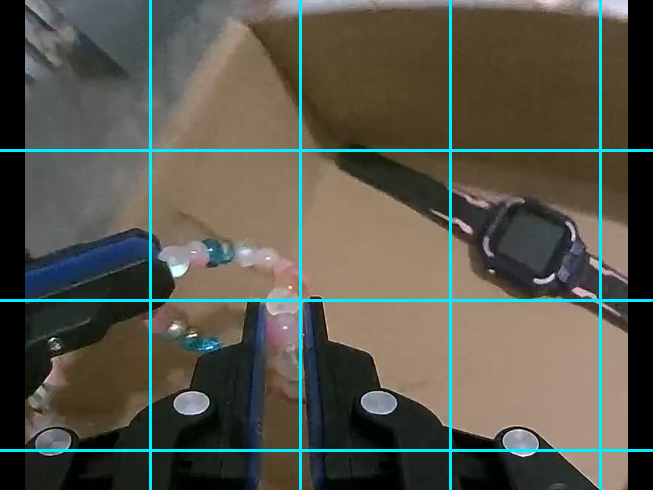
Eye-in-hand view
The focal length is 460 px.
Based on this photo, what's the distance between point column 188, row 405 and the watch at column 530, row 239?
7.3 in
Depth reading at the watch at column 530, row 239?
8.4 in
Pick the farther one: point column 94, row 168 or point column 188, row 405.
Point column 94, row 168
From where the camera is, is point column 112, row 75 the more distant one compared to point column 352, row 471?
Yes
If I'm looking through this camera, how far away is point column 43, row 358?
2.7 in
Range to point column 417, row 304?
9.4 in
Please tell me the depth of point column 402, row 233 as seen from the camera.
10.2 in
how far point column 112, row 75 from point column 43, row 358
71.3 in
